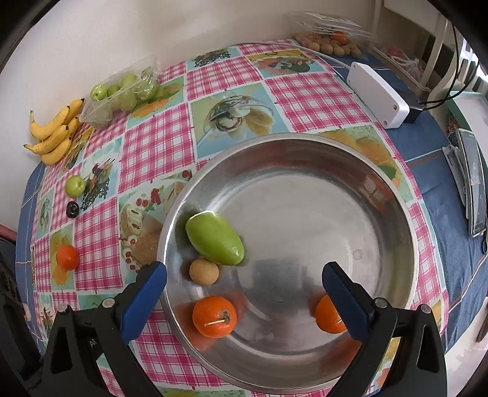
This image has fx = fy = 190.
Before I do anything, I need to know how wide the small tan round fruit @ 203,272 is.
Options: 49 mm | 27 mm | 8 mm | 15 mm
27 mm
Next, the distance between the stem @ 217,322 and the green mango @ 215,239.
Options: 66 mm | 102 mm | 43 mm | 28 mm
66 mm
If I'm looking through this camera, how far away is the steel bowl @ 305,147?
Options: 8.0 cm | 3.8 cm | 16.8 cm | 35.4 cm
16.8 cm
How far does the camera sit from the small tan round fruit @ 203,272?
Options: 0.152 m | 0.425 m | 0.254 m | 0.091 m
0.152 m
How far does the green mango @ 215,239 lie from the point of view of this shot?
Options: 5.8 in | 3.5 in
5.8 in
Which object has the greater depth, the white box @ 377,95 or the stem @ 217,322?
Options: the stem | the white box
the white box
